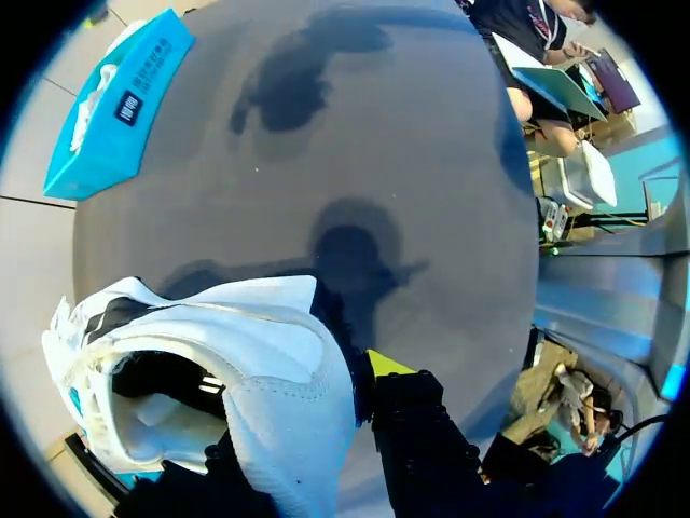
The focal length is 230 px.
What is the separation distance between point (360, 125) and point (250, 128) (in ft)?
0.471

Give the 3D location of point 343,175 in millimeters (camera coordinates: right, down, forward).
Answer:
(0, -102, 248)

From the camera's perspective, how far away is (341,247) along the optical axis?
25.1cm

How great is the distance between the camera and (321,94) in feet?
0.800

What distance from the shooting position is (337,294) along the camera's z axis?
253 mm

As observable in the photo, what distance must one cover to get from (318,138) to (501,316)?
0.337m

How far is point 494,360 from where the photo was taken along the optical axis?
0.258m

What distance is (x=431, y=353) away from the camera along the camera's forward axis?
257mm

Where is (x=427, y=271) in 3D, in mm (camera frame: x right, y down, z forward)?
(98, 9, 253)

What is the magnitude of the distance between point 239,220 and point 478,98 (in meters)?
0.400

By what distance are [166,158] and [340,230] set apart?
0.297 meters

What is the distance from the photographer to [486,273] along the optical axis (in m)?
0.254

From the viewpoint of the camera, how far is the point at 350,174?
248mm

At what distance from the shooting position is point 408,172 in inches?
9.79

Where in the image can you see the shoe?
[271,368]
